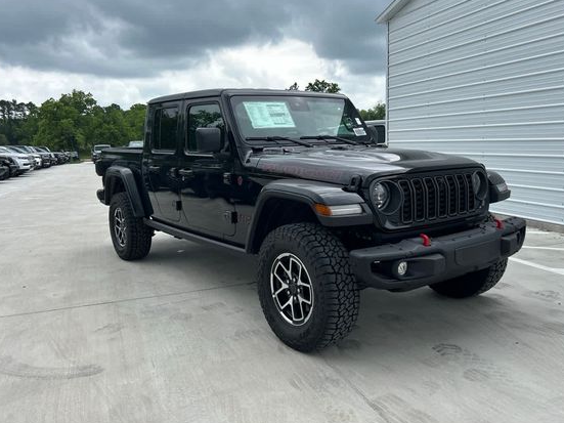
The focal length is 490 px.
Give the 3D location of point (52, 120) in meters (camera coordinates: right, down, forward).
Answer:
(-29.51, -11.75, 64.51)

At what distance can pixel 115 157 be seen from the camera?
6.09m

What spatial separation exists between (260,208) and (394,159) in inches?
39.8

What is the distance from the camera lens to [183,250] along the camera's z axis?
21.4 feet

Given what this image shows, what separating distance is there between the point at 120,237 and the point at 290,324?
341 centimetres

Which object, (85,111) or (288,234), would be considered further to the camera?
(85,111)

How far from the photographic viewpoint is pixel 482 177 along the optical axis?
375 cm

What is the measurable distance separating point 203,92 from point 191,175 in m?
0.76

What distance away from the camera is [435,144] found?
10076mm

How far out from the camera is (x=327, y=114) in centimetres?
458

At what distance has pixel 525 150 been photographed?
7.89 m

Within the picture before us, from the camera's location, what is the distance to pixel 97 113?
255 ft

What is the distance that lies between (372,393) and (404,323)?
113 centimetres

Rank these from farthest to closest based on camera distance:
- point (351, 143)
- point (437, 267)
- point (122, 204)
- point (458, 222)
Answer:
1. point (122, 204)
2. point (351, 143)
3. point (458, 222)
4. point (437, 267)

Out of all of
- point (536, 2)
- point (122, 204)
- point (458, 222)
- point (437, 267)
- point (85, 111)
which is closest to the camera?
point (437, 267)

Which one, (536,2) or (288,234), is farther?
(536,2)

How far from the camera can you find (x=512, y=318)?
383 cm

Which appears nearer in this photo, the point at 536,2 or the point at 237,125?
the point at 237,125

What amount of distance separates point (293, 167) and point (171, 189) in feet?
6.14

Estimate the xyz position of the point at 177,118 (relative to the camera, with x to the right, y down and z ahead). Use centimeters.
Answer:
(-102, -91, 485)

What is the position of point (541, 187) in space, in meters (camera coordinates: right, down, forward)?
(4.11, -0.37, 7.64)

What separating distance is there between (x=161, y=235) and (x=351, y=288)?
529 cm

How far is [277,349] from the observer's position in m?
3.38
